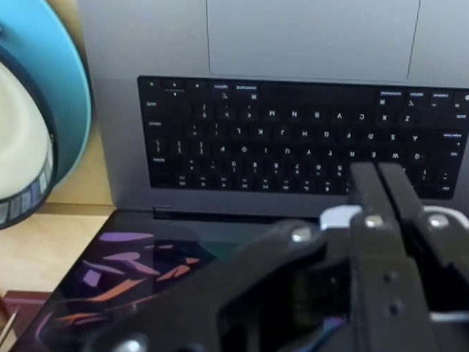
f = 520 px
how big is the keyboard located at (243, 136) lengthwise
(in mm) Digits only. 278
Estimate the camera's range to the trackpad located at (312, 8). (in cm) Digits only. 38.9
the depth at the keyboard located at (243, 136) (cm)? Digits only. 44.5
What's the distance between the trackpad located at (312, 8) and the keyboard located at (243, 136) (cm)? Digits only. 12.5
